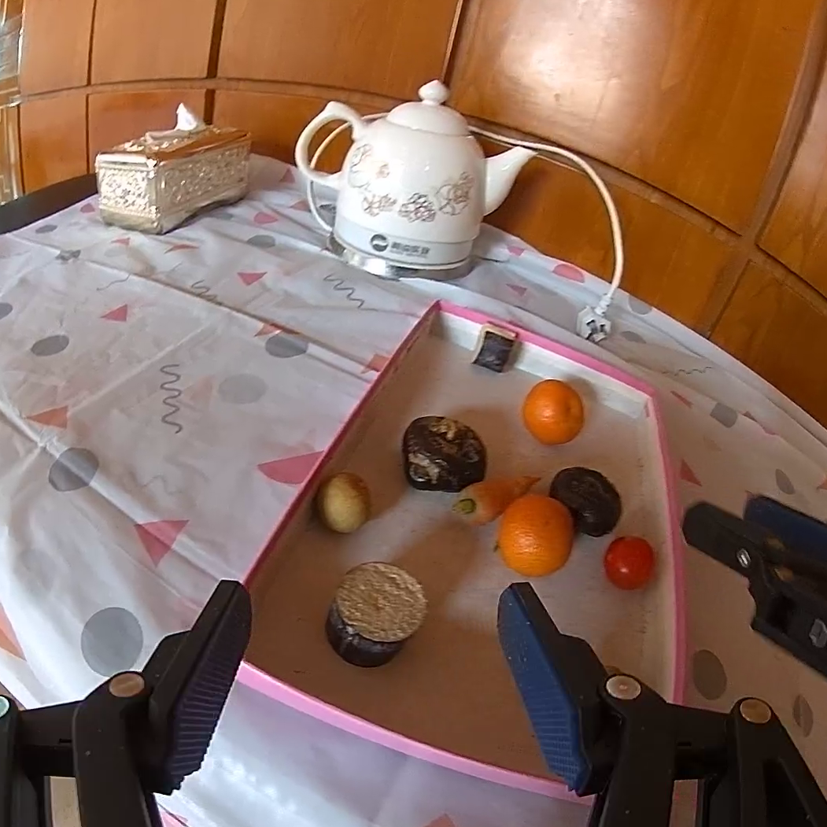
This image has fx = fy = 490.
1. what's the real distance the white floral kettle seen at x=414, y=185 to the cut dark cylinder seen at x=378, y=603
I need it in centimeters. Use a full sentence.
Going straight from the white floral kettle seen at x=414, y=185 to the cut dark cylinder seen at x=378, y=603 covers 36.0 centimeters.
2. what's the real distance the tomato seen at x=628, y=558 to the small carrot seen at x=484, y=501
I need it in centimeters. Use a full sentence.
Going straight from the tomato seen at x=628, y=558 to the small carrot seen at x=484, y=501 covers 8.1 centimeters.
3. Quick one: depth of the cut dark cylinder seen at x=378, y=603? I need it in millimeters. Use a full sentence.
The z-distance from the camera to the cut dark cylinder seen at x=378, y=603 is 174 millimeters.
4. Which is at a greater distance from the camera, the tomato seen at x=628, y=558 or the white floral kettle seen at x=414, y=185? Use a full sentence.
Of the tomato seen at x=628, y=558 and the white floral kettle seen at x=414, y=185, the one farther from the camera is the white floral kettle.
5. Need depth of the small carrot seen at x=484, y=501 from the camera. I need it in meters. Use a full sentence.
Looking through the camera, the small carrot seen at x=484, y=501 is about 0.227 meters away.
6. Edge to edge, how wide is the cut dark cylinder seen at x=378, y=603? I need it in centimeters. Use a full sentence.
The width of the cut dark cylinder seen at x=378, y=603 is 3.1 centimeters.
